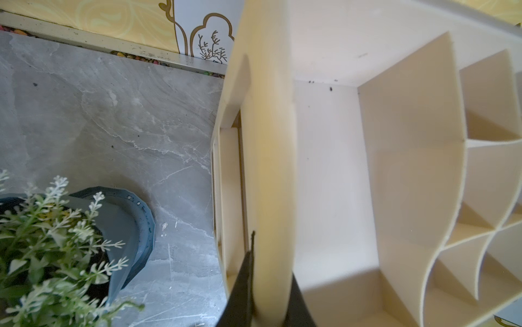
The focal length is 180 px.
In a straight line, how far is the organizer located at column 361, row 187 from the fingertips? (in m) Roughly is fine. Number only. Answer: 0.11
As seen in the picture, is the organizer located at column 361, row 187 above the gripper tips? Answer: yes
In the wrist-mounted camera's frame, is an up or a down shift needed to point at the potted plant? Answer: down
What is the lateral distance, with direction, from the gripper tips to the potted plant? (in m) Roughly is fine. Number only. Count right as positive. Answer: -0.14
